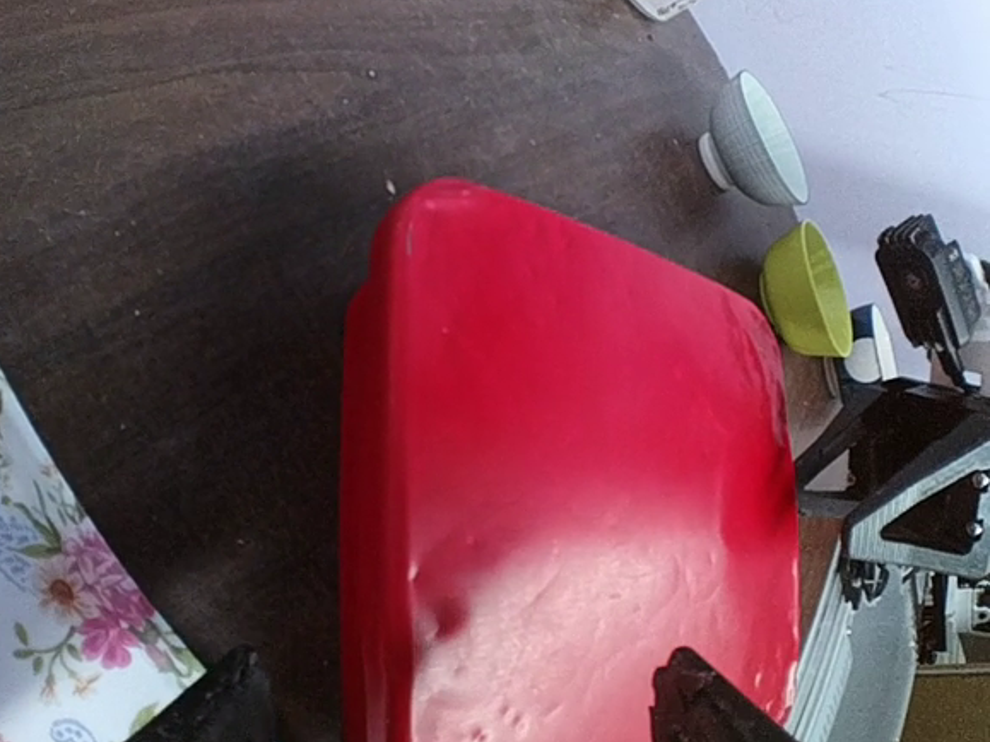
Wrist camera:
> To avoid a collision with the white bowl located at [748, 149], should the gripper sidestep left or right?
left
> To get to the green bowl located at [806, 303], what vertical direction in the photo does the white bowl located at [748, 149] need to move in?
down
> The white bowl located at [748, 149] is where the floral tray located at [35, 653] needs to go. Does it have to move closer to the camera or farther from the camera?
farther
